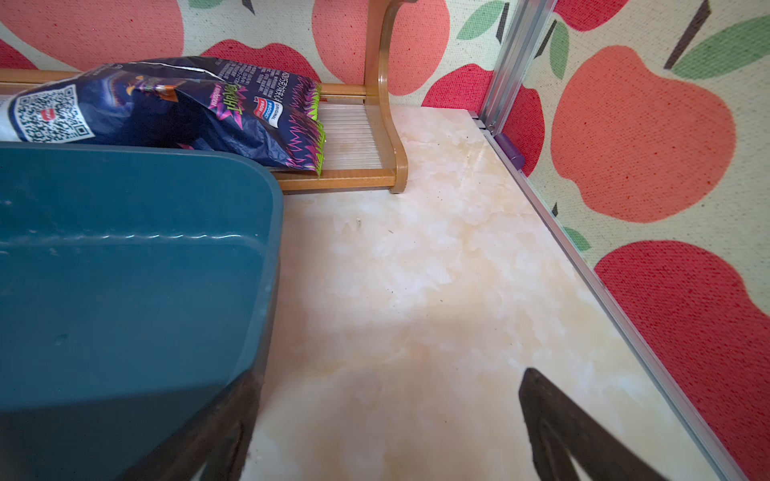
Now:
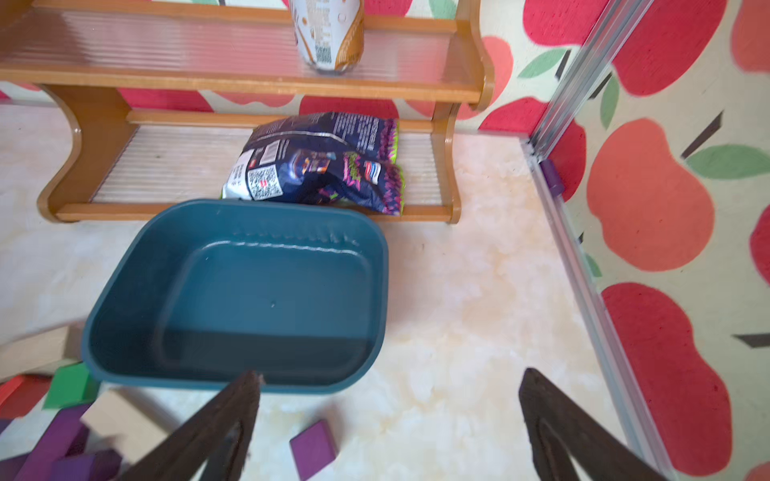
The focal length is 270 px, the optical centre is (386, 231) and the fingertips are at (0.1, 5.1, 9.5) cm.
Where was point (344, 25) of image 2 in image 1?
out of view
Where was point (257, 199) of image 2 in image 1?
[36, 142]
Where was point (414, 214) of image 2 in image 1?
[342, 177]
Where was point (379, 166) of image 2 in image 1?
[280, 107]
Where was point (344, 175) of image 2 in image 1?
[211, 102]
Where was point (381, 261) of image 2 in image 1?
[269, 223]
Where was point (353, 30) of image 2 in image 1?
out of view
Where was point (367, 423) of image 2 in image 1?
out of view
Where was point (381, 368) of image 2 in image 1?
[283, 434]
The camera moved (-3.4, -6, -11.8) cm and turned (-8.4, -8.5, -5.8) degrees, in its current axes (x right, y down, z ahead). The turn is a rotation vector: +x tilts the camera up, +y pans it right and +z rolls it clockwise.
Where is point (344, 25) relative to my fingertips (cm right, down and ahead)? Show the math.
Same point in image 1: out of view, so can't triangulate
Estimated depth ≈ 22.9 cm
Right of the camera ≈ -3.6 cm
Down from the camera ≈ -16.3 cm
Offset = (right, down, depth) - fingertips = (-3.6, -16.3, 22.9) - (0.1, 5.1, 9.5) = (-3.7, -21.4, 13.4) cm
Between the fingers? no
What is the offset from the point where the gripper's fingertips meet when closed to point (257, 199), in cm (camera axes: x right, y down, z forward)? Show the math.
Same point in image 1: (36, 142)
Lens distortion: small
With the camera's turn undone = (36, 142) rotated by (8.4, 8.5, 5.8) degrees = (120, 83)
Parallax in x = 120 - 257 = -137 px
Pixels from centre = 120 - 386 = -266 px
Depth = (focal length × move right - pixels from centre × move ahead) / parallax = (270 × (-3.4) - (-266) × (-11.8)) / (-137) = (-918 - 3138.8) / (-137) = -4056.8 / (-137) = 29.6 cm
Right of the camera ≈ -14.2 cm
Down from the camera ≈ -3.3 cm
Offset = (right, down, depth) - fingertips = (-14.2, -3.3, 29.6) - (0.1, 5.1, 9.5) = (-14.3, -8.4, 20.1) cm
Between the fingers? no
